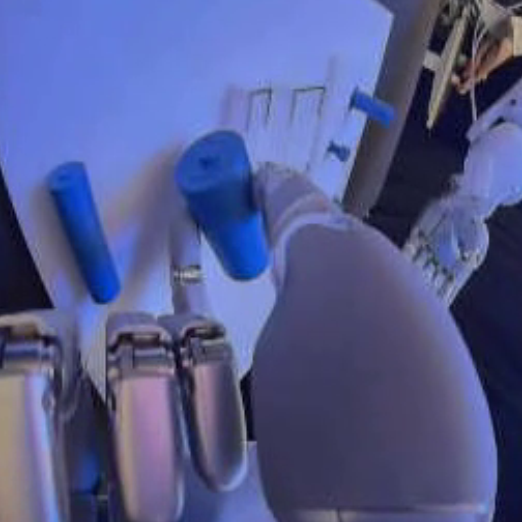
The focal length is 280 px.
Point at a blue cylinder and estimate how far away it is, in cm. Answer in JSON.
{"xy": [69, 183], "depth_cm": 8.0}
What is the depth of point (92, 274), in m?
0.102
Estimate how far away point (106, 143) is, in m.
0.098
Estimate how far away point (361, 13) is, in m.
0.200
